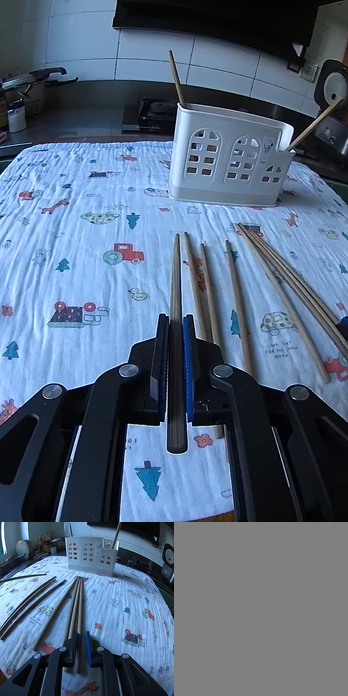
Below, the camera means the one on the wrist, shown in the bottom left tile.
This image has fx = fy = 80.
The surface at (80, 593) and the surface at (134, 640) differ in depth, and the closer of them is the surface at (134, 640).
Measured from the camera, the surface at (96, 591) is 20.8 cm away.
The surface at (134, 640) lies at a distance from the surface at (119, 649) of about 3.7 cm.
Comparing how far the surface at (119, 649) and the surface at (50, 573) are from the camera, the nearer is the surface at (119, 649).
